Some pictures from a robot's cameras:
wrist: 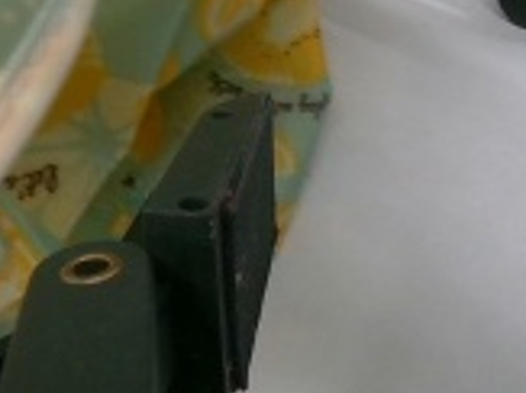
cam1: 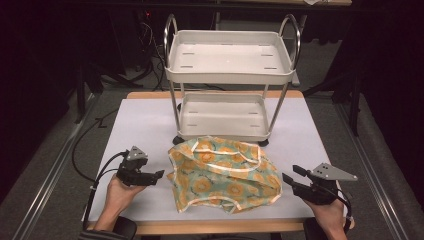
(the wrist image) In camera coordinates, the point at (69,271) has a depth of 7.4cm.
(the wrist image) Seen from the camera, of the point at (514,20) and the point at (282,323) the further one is the point at (514,20).
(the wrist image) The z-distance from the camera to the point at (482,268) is 19.6cm.
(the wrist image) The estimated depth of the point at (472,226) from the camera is 20.4cm.
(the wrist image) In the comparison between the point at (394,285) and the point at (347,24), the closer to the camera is the point at (394,285).
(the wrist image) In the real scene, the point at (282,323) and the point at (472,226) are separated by 6.2cm, point to point.
